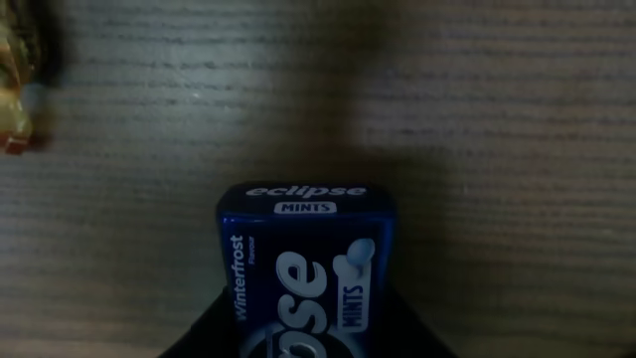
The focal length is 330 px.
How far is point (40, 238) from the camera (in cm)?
9.4
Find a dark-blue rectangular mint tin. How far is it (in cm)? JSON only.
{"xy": [306, 268], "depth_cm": 6.7}
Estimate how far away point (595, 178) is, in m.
0.087
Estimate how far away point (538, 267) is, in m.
0.095
